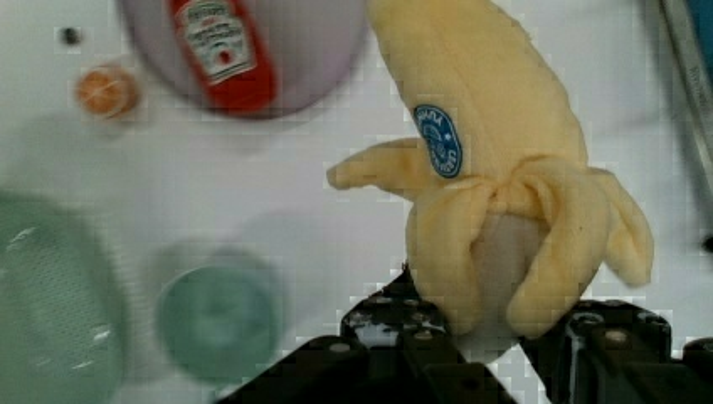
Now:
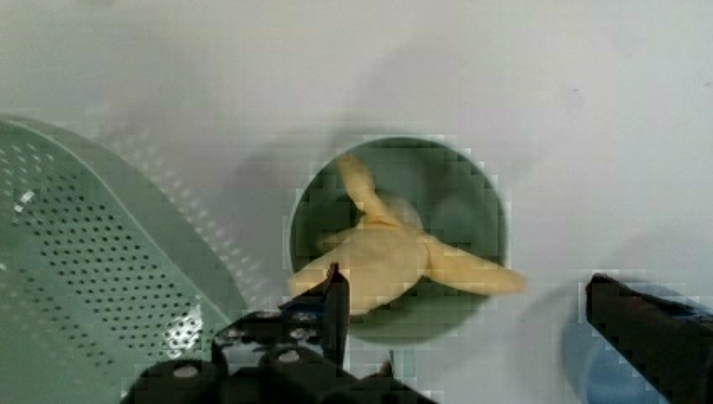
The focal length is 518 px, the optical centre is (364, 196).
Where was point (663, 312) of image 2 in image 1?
on the gripper
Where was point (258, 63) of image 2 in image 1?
out of view
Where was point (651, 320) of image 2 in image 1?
on the gripper
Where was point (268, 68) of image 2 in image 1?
out of view
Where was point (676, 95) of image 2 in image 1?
out of view
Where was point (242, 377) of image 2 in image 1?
on the gripper
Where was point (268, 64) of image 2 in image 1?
out of view
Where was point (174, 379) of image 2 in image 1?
on the gripper
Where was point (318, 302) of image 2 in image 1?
on the gripper
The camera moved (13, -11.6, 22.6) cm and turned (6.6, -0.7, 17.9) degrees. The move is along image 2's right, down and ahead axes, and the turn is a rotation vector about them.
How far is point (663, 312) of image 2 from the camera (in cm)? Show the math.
Same point in image 1: it moves with the camera, so can't triangulate
Depth by eye: about 13.2 cm
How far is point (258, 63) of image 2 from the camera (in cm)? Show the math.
Same point in image 1: out of view, so can't triangulate
Depth by eye: about 37.6 cm
